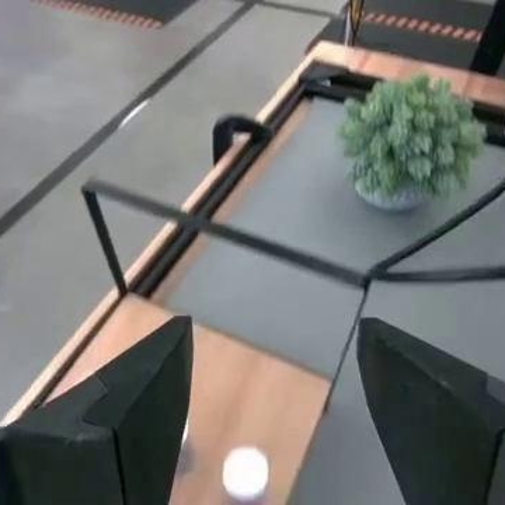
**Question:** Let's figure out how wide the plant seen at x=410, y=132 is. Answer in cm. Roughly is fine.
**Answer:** ~14 cm

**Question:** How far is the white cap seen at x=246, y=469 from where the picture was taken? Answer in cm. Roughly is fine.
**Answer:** ~30 cm

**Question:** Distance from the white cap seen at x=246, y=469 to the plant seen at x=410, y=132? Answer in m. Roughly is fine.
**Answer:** ~0.33 m

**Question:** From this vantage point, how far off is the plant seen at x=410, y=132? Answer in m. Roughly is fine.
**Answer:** ~0.43 m

